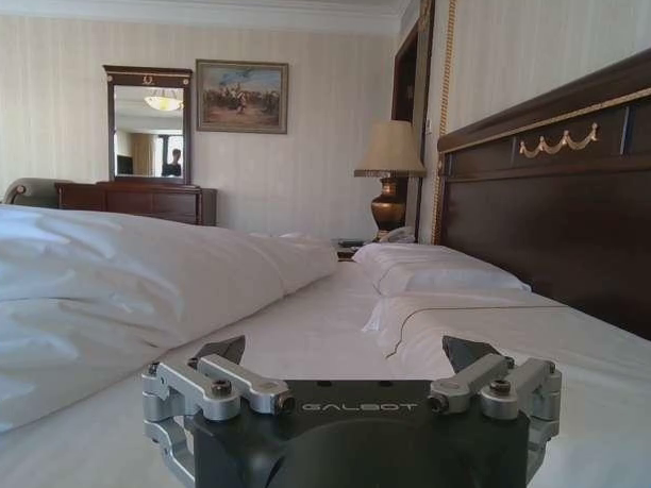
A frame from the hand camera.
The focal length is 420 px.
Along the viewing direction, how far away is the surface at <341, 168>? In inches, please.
146.6 inches.
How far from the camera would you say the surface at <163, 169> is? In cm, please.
365.3 centimetres.
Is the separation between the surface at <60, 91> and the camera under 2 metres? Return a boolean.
False
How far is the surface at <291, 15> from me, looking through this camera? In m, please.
3.549 metres.
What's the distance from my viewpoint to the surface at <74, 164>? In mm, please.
3654 millimetres.
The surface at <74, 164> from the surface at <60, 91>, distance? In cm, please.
62.0 centimetres.
